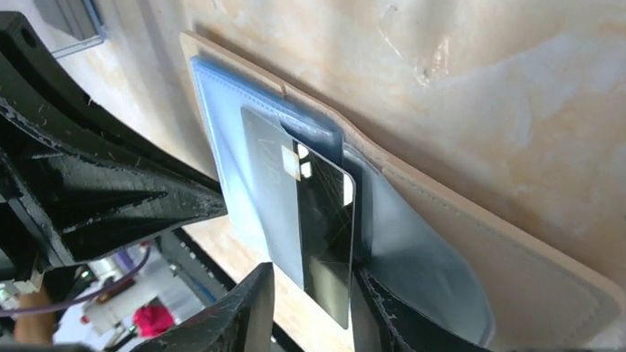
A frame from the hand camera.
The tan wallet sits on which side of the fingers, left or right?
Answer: right
